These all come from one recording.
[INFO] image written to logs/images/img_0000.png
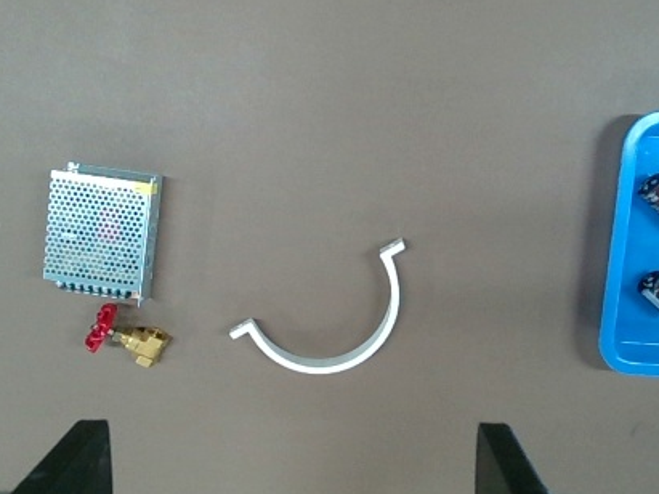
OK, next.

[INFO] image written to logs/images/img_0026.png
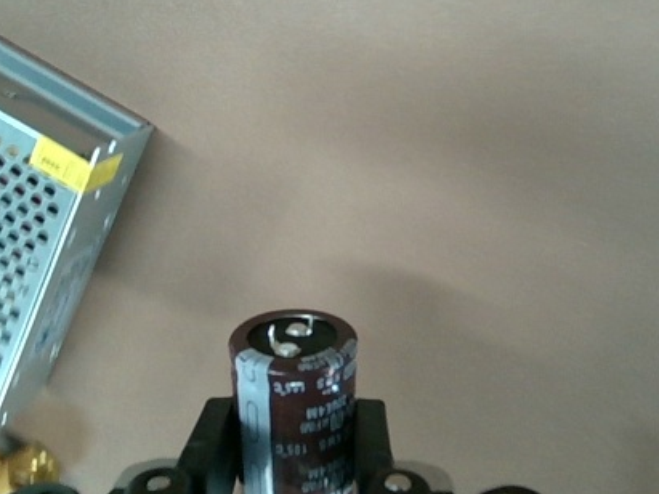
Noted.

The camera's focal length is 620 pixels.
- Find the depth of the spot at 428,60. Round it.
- 19 cm
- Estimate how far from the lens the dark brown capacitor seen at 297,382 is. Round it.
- 14 cm
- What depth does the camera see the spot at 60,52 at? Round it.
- 21 cm
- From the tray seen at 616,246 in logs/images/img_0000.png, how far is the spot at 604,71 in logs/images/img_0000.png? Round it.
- 17 cm
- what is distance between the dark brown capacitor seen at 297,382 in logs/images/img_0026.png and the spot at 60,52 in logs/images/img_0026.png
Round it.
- 15 cm
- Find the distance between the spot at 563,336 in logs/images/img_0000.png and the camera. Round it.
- 65 cm
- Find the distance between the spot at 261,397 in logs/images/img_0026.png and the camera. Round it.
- 14 cm
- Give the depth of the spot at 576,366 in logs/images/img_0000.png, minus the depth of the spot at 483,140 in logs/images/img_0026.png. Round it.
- 46 cm
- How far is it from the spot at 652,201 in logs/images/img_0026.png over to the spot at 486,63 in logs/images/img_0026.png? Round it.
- 7 cm
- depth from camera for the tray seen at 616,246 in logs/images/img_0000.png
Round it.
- 60 cm
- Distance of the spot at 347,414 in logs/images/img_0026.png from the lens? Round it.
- 15 cm
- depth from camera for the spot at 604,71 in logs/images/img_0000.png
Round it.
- 61 cm
